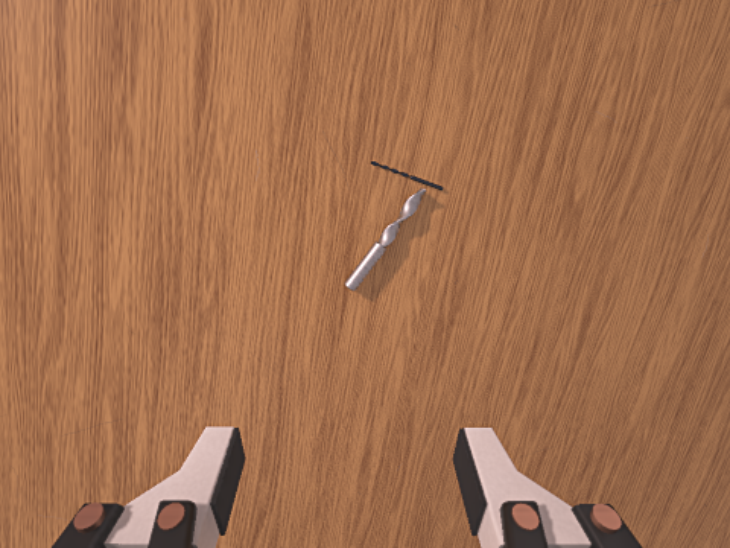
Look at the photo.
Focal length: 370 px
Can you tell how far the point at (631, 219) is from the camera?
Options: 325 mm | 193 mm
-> 325 mm
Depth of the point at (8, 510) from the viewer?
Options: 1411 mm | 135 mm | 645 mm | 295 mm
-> 295 mm
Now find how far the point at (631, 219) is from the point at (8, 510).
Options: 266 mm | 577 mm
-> 577 mm
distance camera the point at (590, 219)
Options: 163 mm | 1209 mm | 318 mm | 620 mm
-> 318 mm
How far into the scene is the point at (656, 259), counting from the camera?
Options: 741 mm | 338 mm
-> 338 mm
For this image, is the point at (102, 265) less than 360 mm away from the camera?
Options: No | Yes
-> Yes
